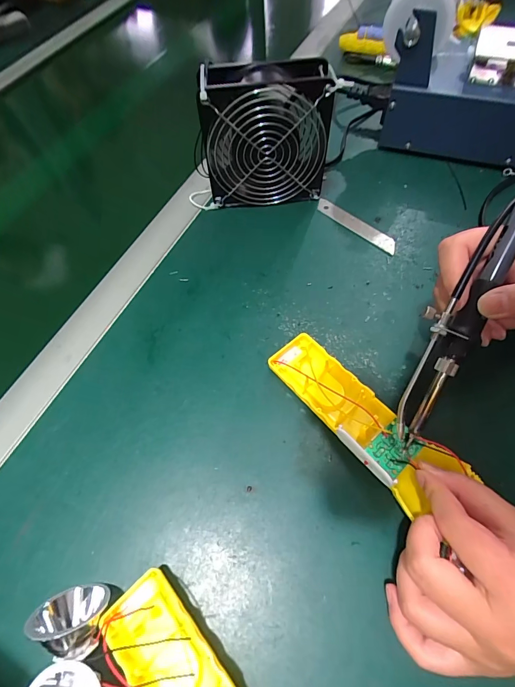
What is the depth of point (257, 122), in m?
0.335
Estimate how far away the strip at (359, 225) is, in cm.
38.2
